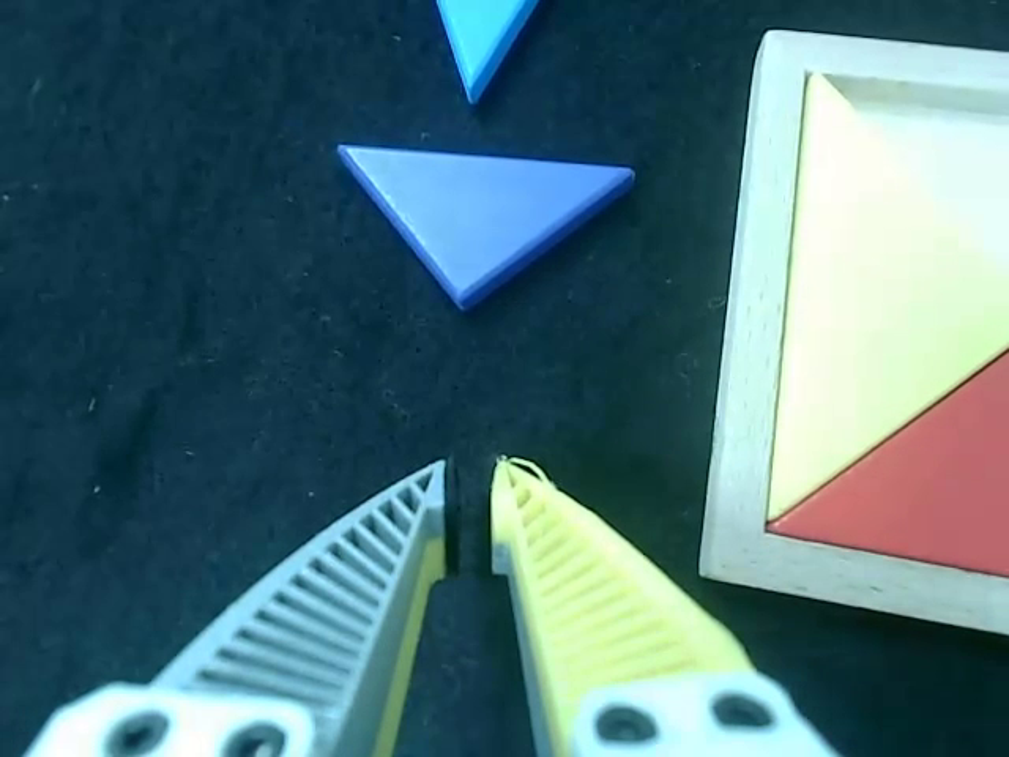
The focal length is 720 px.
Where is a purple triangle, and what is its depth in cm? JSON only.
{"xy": [481, 213], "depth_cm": 15.1}
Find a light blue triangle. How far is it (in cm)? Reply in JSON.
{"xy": [481, 35], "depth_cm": 16.4}
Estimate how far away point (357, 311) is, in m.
0.158
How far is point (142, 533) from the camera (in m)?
0.151
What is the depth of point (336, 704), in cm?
7.6
